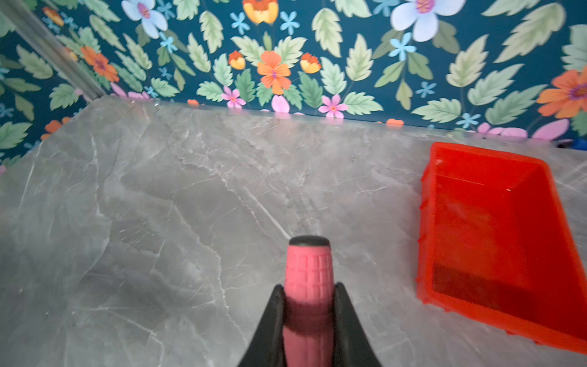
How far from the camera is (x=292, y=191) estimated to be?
342 mm

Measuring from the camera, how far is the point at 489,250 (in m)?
0.258

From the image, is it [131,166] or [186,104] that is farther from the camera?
[186,104]

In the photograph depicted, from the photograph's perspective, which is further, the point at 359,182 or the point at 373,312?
the point at 359,182

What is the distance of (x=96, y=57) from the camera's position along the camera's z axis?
514 mm

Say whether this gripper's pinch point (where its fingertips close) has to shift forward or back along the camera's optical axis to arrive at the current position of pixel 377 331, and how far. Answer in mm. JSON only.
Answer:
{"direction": "forward", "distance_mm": 133}

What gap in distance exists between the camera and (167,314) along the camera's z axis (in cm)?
25.9

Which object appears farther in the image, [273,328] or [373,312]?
[373,312]

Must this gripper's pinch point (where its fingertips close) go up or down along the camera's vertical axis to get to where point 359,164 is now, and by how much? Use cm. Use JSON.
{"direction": "up", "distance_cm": 7.1}

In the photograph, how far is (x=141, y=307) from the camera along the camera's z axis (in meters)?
0.268

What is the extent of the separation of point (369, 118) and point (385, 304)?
320 mm

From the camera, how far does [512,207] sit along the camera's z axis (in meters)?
0.283

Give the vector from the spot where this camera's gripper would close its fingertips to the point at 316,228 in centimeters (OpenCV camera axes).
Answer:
(1.8, 2.0, 20.7)

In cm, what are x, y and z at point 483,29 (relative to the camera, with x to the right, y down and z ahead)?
(24.2, -18.8, 27.9)

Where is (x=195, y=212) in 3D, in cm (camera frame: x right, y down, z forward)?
(-18.0, 5.5, 33.9)

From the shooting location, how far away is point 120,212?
355 mm

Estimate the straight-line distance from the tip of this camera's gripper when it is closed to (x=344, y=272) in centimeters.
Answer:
19.0

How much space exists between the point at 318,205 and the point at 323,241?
23.5 cm

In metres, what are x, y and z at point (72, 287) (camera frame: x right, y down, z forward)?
(-0.330, 0.147, 0.292)

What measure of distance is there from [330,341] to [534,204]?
322mm

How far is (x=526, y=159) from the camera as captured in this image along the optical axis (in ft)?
0.847

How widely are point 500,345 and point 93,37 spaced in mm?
864

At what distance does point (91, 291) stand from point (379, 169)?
456 millimetres

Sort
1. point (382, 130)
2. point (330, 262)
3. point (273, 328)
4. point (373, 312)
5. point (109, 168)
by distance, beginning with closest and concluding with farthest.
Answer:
point (273, 328) < point (330, 262) < point (373, 312) < point (382, 130) < point (109, 168)

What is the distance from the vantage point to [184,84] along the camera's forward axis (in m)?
0.497

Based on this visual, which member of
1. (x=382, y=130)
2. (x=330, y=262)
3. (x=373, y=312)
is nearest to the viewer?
(x=330, y=262)

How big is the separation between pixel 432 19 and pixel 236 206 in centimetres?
38.5
